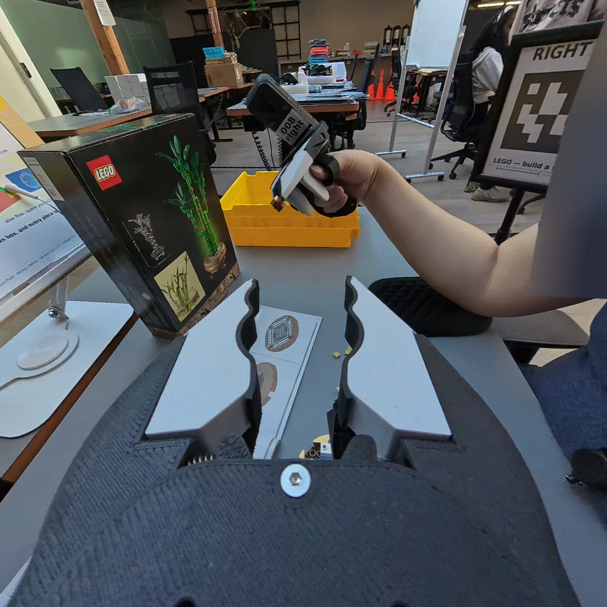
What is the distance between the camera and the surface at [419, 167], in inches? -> The surface at [419, 167] sits about 120.5 inches away.
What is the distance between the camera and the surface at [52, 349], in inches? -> The surface at [52, 349] sits about 15.0 inches away.
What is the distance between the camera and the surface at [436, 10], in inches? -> The surface at [436, 10] sits about 86.0 inches away.
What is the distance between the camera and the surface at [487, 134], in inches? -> The surface at [487, 134] sits about 27.2 inches away.
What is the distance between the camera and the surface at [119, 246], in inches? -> The surface at [119, 246] sits about 10.9 inches away.
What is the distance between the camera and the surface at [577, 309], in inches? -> The surface at [577, 309] sits about 51.4 inches away.
